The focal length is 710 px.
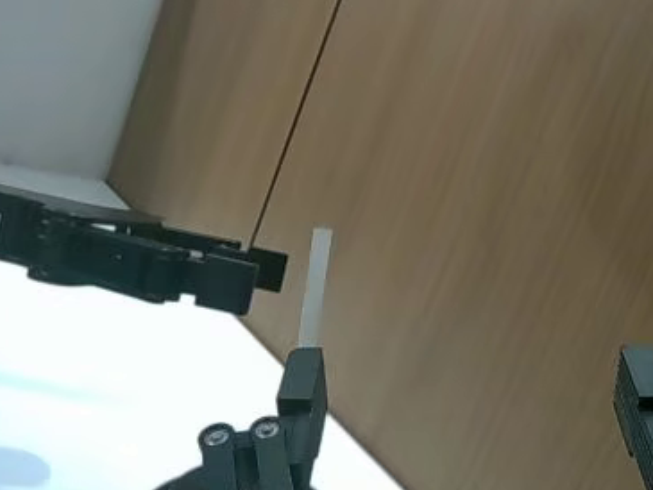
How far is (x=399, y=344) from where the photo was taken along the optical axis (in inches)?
22.77

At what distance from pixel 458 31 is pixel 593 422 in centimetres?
31.4

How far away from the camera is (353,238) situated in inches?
25.02

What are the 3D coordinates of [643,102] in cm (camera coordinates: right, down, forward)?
(20.2, -9.1, 42.6)

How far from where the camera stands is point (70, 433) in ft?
1.605

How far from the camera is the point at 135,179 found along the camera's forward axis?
981mm

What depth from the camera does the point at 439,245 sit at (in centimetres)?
55.4

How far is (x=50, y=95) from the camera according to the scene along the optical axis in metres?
0.960

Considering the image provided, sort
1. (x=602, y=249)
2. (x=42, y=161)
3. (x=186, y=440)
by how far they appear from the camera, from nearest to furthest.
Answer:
(x=602, y=249)
(x=186, y=440)
(x=42, y=161)

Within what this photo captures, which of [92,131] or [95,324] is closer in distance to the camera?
[95,324]

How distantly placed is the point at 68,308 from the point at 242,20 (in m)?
0.365

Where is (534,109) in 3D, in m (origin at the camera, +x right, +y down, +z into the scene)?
(0.149, -0.097, 0.492)

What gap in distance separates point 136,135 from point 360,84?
0.448m

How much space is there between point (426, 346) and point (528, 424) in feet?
0.360

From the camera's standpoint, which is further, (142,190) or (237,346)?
(142,190)

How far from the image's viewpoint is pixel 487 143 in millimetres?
523

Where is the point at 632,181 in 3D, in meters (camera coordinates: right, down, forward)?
(0.195, -0.041, 0.430)

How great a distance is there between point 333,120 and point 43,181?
0.476 m

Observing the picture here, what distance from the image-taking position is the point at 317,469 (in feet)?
1.744

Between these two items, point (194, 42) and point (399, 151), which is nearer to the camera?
point (399, 151)

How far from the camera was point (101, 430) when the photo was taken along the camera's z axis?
50.3cm

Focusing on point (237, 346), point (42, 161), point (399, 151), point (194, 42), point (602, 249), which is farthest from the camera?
point (42, 161)

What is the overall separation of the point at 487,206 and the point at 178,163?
484mm
